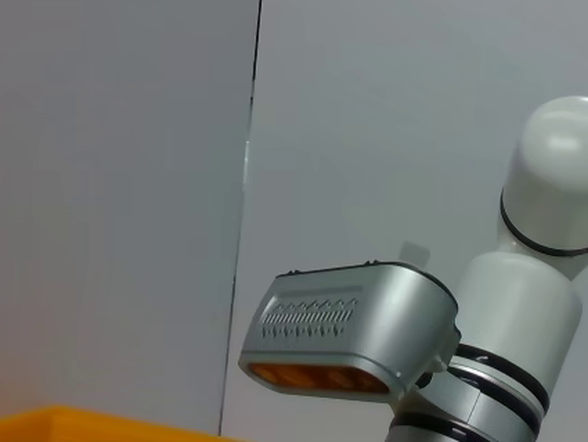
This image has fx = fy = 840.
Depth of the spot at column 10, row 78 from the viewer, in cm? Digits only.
58.6

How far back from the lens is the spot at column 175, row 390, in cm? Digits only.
84.4

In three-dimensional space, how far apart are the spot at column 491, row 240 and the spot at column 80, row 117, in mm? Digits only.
422

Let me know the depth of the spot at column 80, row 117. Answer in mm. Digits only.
662

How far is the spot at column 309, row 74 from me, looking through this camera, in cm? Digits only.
92.5

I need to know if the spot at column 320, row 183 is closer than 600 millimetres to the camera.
No

